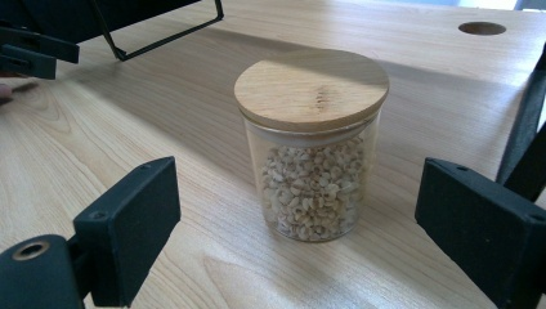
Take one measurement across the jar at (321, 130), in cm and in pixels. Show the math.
True span ~ 9.9 cm
Endpoints: (303, 52), (346, 232)
Span in the image = sqrt((346 - 303)**2 + (232 - 52)**2) = 185 px
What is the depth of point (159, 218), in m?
0.082
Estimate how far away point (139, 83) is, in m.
0.337
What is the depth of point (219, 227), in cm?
17.1
